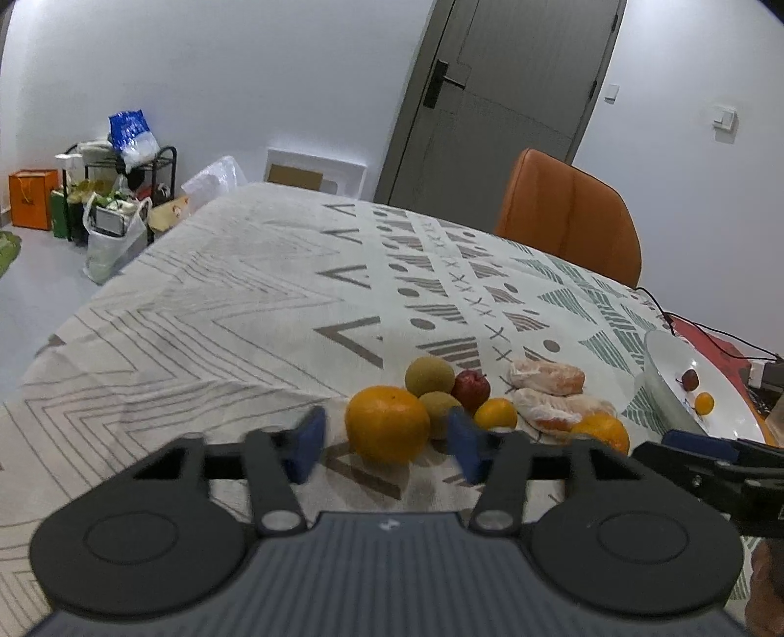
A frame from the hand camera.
Given the patterned tablecloth near (221, 293) and the big orange near (387, 423), the farther one from the lens is the patterned tablecloth.
The estimated width of the big orange near (387, 423) is 3.9cm.
The 3D distance between the patterned tablecloth near (221, 293) and the big orange near (387, 423) comes to 14.7cm.
